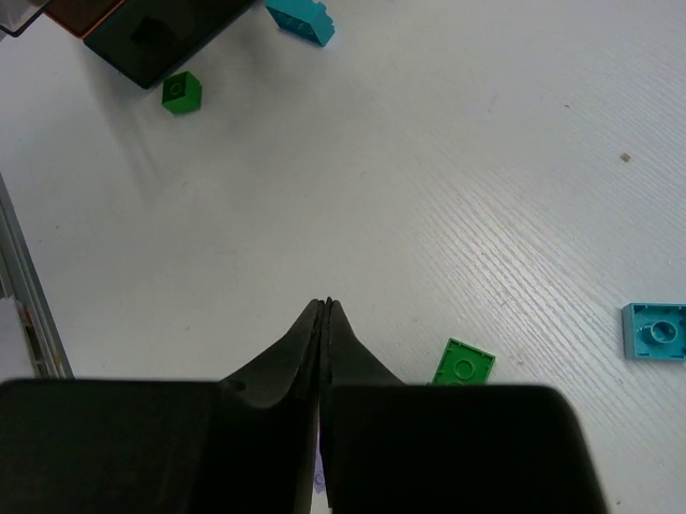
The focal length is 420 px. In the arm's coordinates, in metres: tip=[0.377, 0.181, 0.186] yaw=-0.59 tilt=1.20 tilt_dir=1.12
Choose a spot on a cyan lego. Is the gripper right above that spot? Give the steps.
Cyan lego: pixel (654, 326)
Where the gripper would land: (412, 350)
Offset right in the picture ≈ 0.148 m
Offset up in the picture ≈ 0.010 m
Picture right, in the arm's axes = (cos(yaw), sin(yaw)) = (cos(-0.59), sin(-0.59)) = (0.831, -0.556)
Picture up, in the arm's axes = (-sin(yaw), cos(yaw)) = (0.556, 0.831)
Move = offset right × picture right + offset up × picture up = 0.148 × (0.831, -0.556) + 0.010 × (0.556, 0.831) = (0.129, -0.074) m
New position = tip + move = (0.377, 0.181) + (0.129, -0.074) = (0.506, 0.107) m
Length of the move = √(0.129² + (-0.074)²) = 0.149 m
Lined up (within 0.02 m)? 0.149 ≥ 0.02, so no
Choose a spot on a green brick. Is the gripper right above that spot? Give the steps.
Green brick: pixel (465, 364)
Where the gripper would land: (412, 350)
Offset right in the picture ≈ 0.037 m
Offset up in the picture ≈ -0.011 m
Picture right, in the arm's axes = (cos(yaw), sin(yaw)) = (cos(-0.59), sin(-0.59)) = (0.831, -0.556)
Picture up, in the arm's axes = (-sin(yaw), cos(yaw)) = (0.556, 0.831)
Move = offset right × picture right + offset up × picture up = 0.037 × (0.831, -0.556) + (-0.011) × (0.556, 0.831) = (0.025, -0.030) m
New position = tip + move = (0.377, 0.181) + (0.025, -0.030) = (0.402, 0.151) m
Length of the move = √(0.025² + (-0.030)²) = 0.039 m
Lined up (within 0.02 m)? 0.039 ≥ 0.02, so no
